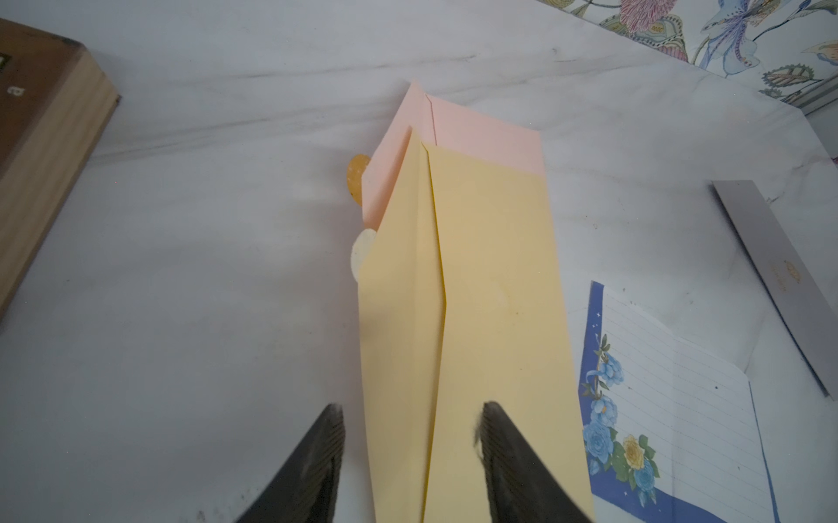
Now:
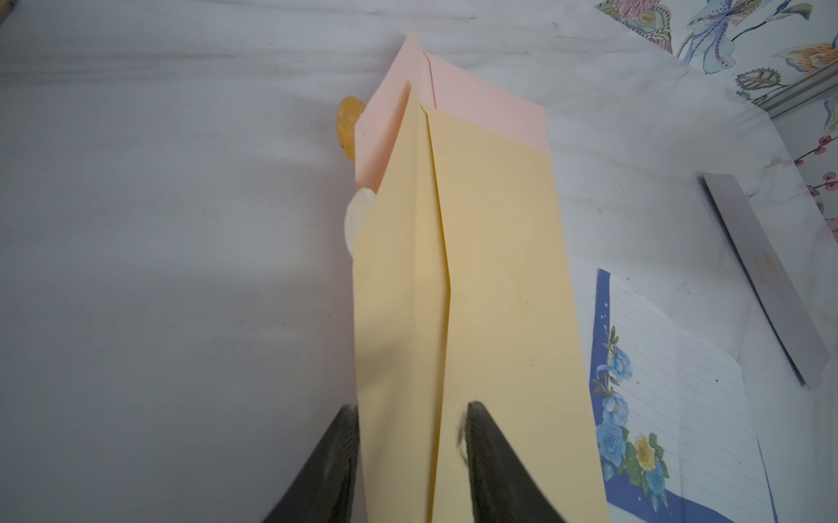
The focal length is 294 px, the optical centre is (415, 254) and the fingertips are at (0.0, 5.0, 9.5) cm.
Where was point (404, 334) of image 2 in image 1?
[403, 344]
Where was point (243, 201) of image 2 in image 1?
[275, 237]
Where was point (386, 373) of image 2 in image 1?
[385, 378]
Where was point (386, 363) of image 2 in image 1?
[386, 370]
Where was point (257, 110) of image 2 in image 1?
[287, 162]
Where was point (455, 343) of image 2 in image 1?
[450, 351]
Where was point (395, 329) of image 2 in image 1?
[395, 339]
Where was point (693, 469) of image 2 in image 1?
[686, 470]
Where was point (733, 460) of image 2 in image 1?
[730, 465]
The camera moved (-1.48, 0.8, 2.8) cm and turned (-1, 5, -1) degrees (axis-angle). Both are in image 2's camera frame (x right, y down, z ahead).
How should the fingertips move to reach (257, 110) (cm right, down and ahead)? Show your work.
Same point in image 1: (287, 162)
Lens distortion: small
Without the rotation = (287, 162) rotated by (1, -5, 1) degrees = (256, 150)
Disparity in y = 150 - 110 = 40 px
Pixels from centre = 150 - 254 = -104 px
Depth = (focal length × move down - pixels from centre × move ahead) / disparity = (294 × 0.8 - (-104) × 2.8) / 40 = (235.2 - (-291.2)) / 40 = 526.4 / 40 = 13.2 cm
Right of the camera ≈ -7.1 cm
Down from the camera ≈ -6.1 cm
From the fingertips = (right, down, depth) - fingertips = (-7.1, -6.1, 13.2) - (0.0, 5.0, 9.5) = (-7.1, -11.1, 3.7) cm
Between the fingers? no
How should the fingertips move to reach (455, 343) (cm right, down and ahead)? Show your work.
Same point in image 1: (450, 351)
Lens distortion: small
Without the rotation = (450, 351) rotated by (1, -5, 1) degrees = (422, 345)
Disparity in x = 422 - 455 = -33 px
Pixels from centre = 422 - 415 = 7 px
Depth = (focal length × move right - pixels from centre × move ahead) / disparity = (294 × (-1.48) - 7 × 2.8) / (-33) = (-435.12 - 19.6) / (-33) = -454.72 / (-33) = 13.8 cm
Right of the camera ≈ 1.9 cm
Down from the camera ≈ 3.9 cm
From the fingertips = (right, down, depth) - fingertips = (1.9, 3.9, 13.8) - (0.0, 5.0, 9.5) = (1.9, -1.1, 4.3) cm
Between the fingers? no
